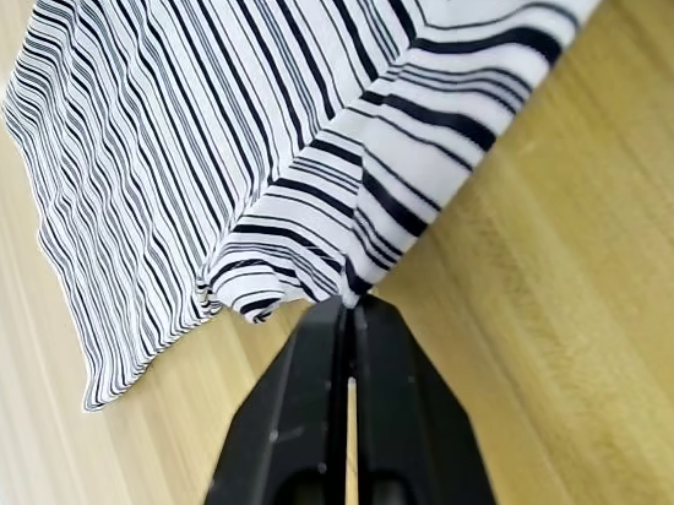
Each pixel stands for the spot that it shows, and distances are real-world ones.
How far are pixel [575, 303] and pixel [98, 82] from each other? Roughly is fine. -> 29 centimetres
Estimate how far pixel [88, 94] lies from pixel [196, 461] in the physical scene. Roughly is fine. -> 25 centimetres
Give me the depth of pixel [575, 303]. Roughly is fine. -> 10 centimetres
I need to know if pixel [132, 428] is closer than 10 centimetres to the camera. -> no
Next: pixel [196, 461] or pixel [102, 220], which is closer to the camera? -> pixel [196, 461]
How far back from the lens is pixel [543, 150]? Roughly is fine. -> 10 centimetres
